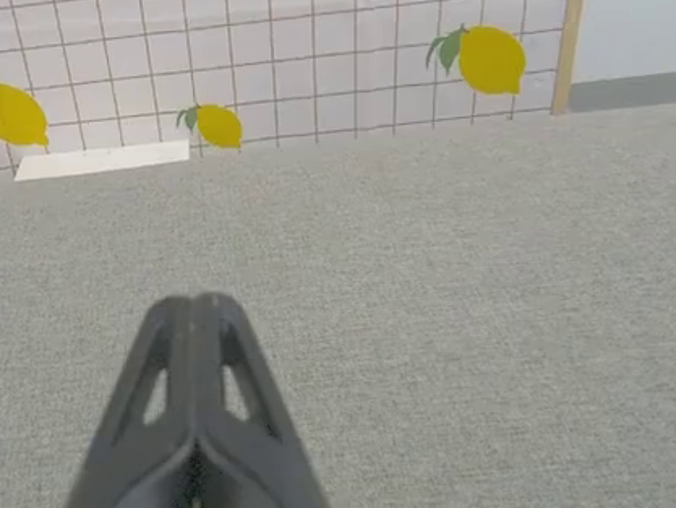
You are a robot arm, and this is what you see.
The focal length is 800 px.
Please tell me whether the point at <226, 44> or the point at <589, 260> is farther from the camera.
the point at <226, 44>
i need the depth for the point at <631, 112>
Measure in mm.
approx. 520 mm
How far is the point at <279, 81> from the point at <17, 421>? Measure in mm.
approx. 742 mm
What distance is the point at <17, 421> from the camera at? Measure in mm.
approx. 283 mm
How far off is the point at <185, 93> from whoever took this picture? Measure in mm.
approx. 954 mm
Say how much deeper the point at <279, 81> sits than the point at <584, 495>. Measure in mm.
approx. 708 mm
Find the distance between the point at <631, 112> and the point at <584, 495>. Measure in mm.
approx. 318 mm
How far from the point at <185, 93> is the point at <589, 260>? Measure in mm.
approx. 686 mm
